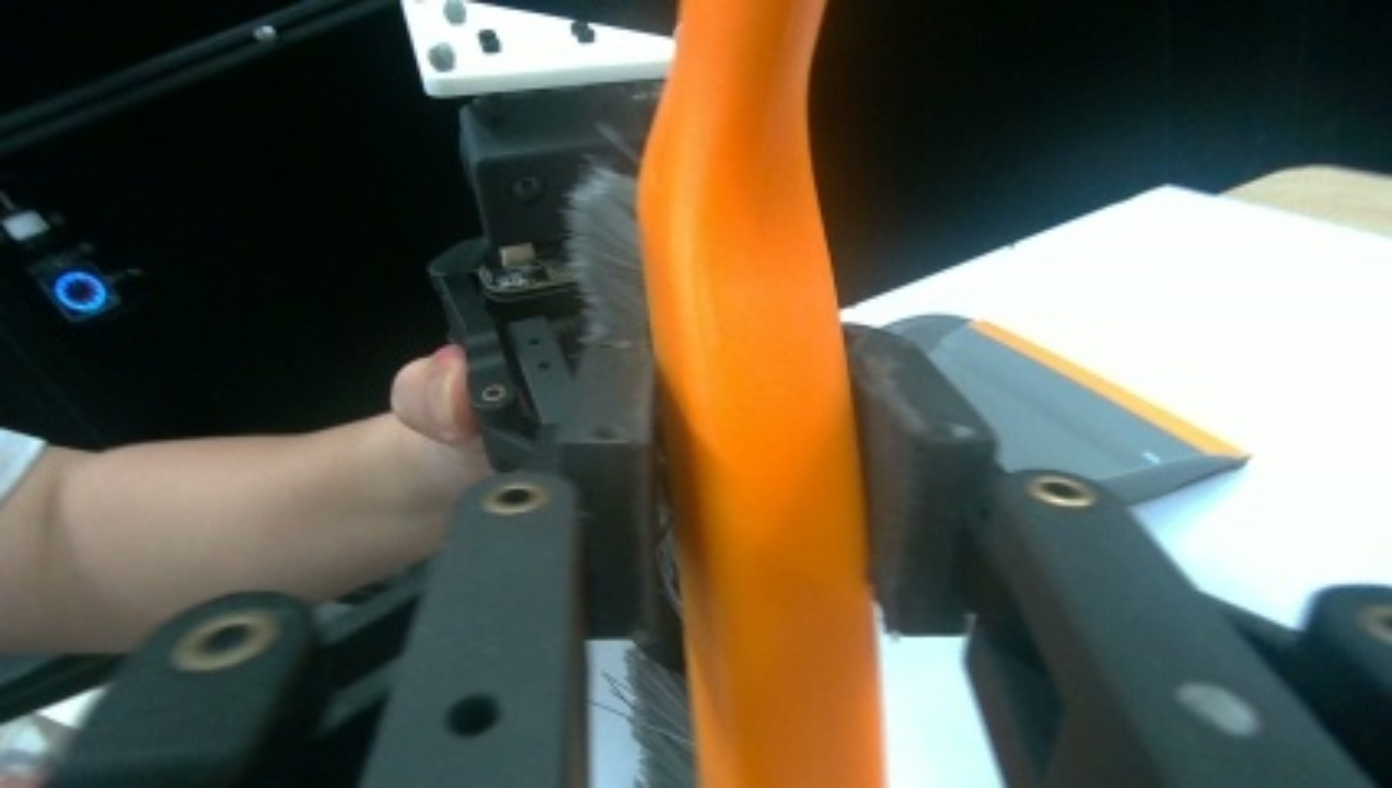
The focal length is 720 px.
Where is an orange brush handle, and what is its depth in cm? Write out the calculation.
Pixel: (740, 287)
Opposite edges: (666, 403), (849, 388)
Size in the image = sqrt((849 - 666)**2 + (403 - 388)**2) = 184 px
Actual size ~ 2.3 cm
Depth = focal length * actual size / size in the image = 720 * 2.3 / 184 = 9.0 cm
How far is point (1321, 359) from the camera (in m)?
0.32
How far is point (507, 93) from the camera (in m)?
0.17
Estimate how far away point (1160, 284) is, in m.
0.41
